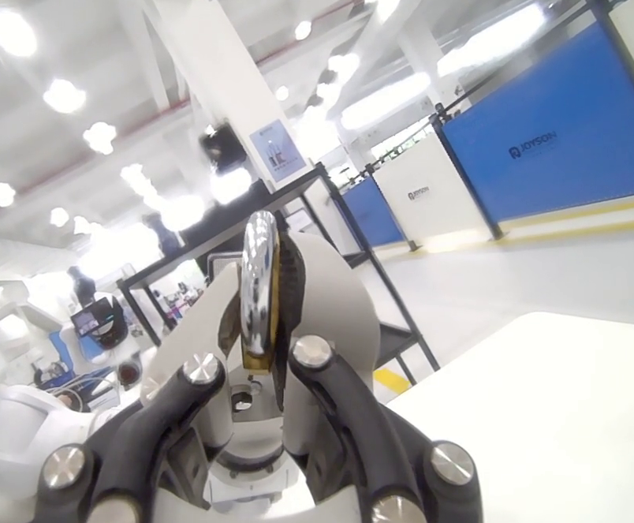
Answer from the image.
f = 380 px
Hey, which is nearer the camera, the spot at (192,450) or the silver shackle seen at (256,280)? The spot at (192,450)
how about the spot at (109,498), is it farther than 33 millimetres from the camera Yes
Determine the additional camera distance of the spot at (342,57) over the spot at (631,248). 3690 millimetres
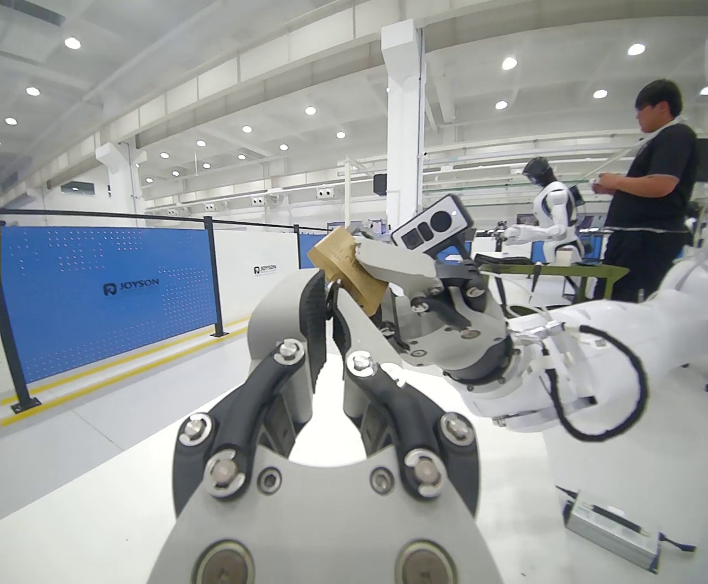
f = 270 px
Hey, which is nearer the camera, the spot at (206,124) or the brown cardboard box seen at (345,266)? The brown cardboard box seen at (345,266)
how about the spot at (276,88), is it farther than 3400 millimetres from the camera Yes
Determine the additional camera distance of the spot at (259,156) over the spot at (153,413). 5085 millimetres
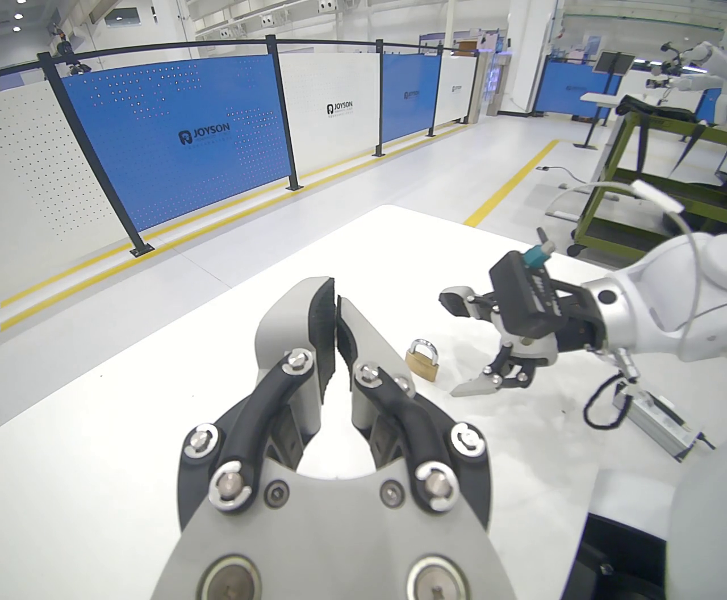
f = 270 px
Hey, which is nearer the camera, the spot at (414,111) or the padlock seen at (422,358)? The padlock seen at (422,358)
how about the spot at (362,180), is it farther than 4000 millimetres from the camera No
Determine the additional camera distance of the spot at (438,105) over the spot at (297,175). 1247 millimetres
